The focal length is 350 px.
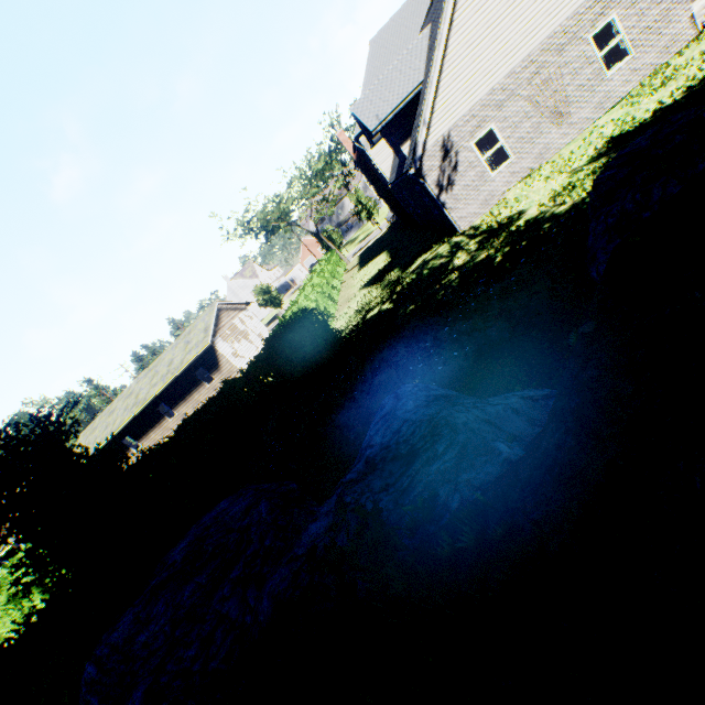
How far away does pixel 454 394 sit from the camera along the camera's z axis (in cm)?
286

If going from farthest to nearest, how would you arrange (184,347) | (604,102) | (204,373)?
1. (204,373)
2. (184,347)
3. (604,102)

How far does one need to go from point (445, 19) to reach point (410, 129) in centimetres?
355

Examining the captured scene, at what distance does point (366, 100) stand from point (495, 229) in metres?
8.37

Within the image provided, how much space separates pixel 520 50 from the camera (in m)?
12.8

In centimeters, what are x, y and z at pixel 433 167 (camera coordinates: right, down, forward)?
(326, -744, 1421)

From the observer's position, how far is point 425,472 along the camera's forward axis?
6.65 ft

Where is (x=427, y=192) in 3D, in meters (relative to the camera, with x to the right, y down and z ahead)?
(3.33, -7.08, 15.56)

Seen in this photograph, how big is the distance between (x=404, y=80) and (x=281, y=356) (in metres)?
12.3

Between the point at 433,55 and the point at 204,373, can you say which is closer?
the point at 433,55

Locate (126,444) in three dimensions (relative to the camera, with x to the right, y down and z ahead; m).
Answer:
(-20.03, 8.14, 31.19)

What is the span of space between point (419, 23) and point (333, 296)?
18.1m

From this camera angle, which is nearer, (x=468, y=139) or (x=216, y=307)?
(x=468, y=139)

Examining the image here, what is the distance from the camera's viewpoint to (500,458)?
1.76 m

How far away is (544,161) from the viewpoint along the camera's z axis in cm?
1408

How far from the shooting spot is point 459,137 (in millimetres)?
13797

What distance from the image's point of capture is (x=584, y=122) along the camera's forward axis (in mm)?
13578

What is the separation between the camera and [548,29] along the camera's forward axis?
12.5 meters

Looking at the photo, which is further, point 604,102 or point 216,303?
point 216,303

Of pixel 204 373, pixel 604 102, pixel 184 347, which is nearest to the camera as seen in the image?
pixel 604 102

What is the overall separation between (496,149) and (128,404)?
33.2 meters

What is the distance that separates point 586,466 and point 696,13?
20.0 meters

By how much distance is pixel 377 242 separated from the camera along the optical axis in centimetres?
3788
